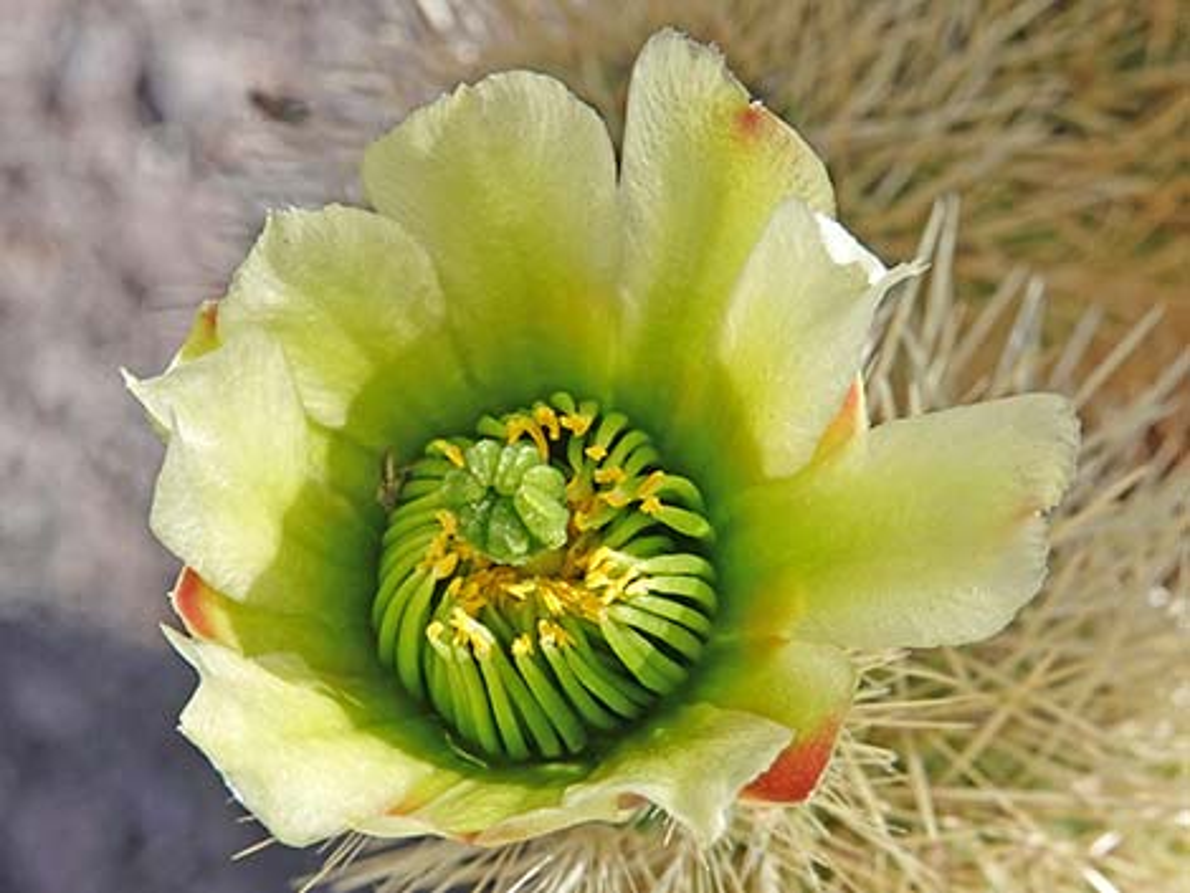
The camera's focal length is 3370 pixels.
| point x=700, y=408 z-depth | 170 mm |
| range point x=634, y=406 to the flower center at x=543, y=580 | 14 mm |
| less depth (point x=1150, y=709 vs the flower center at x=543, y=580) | the flower center at x=543, y=580 |
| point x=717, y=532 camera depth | 169 mm |
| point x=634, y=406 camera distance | 173 mm |
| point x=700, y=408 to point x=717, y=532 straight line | 6 mm |
